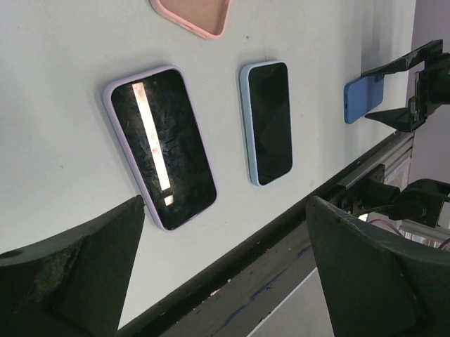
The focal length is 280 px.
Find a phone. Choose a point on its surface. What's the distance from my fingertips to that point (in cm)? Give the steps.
Where the fingertips would meet: pixel (224, 203), depth ~ 14.9 cm
Phone: pixel (149, 107), depth ~ 23.2 cm
Ahead = object depth - fingertip depth = 23.2 - 14.9 = 8.3 cm
Right of the fingertips ~ -6.4 cm
Down from the fingertips ~ -7.2 cm
Distance = sqrt(ahead**2 + right**2 + down**2) = sqrt(8.3**2 + (-6.4)**2 + (-7.2)**2) = 12.7 cm
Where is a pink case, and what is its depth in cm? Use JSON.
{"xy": [202, 17], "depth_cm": 25.8}
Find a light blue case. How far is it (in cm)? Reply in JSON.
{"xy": [246, 70], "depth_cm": 29.9}
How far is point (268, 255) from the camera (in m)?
0.412
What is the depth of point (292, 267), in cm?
46.6
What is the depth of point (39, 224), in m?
0.206
